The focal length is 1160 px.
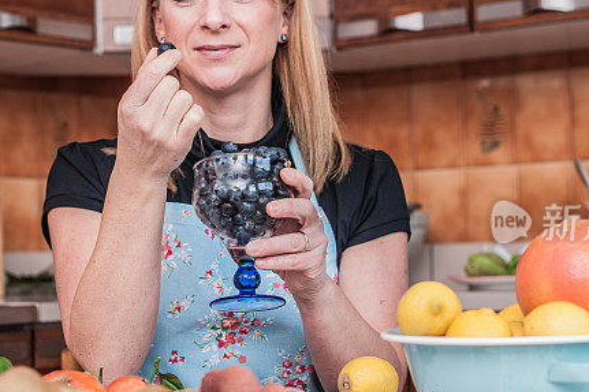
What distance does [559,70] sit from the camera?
330 centimetres

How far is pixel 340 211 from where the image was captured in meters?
1.78

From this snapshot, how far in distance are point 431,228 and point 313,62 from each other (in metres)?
1.67

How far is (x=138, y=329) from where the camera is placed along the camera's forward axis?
1.50 m

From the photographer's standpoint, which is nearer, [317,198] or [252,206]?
[252,206]

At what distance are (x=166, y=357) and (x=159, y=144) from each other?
0.45 meters

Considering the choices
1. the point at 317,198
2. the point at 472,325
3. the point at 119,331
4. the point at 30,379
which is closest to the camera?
the point at 30,379

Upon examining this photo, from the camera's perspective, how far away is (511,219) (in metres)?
2.16

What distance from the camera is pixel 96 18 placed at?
318 centimetres

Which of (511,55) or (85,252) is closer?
(85,252)

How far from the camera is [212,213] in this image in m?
1.27

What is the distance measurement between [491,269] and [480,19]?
2.09 feet

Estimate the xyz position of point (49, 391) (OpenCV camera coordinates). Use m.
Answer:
(-0.17, 0.13, 0.78)

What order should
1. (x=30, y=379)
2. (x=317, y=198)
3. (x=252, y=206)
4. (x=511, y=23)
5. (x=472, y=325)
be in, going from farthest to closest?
(x=511, y=23) → (x=317, y=198) → (x=252, y=206) → (x=472, y=325) → (x=30, y=379)

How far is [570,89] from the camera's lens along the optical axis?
10.7 ft

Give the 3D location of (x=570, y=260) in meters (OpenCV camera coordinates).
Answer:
(0.24, 0.06, 1.01)

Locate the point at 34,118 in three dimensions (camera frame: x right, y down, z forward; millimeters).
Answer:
(-798, -240, 3543)

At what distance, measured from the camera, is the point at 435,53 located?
131 inches

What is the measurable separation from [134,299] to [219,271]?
0.28 metres

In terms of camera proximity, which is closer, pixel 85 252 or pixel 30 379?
pixel 30 379

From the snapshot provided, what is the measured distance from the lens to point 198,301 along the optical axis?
66.9 inches

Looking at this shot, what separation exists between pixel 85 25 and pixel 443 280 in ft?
3.92

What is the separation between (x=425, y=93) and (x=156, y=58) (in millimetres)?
2231
